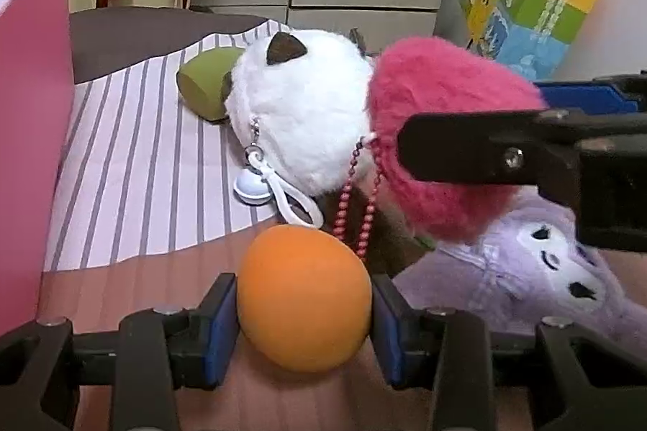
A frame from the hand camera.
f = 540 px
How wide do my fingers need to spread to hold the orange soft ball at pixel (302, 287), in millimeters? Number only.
35
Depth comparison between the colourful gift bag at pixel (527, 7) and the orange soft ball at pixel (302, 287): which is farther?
colourful gift bag
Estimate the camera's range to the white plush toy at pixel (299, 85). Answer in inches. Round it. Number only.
9
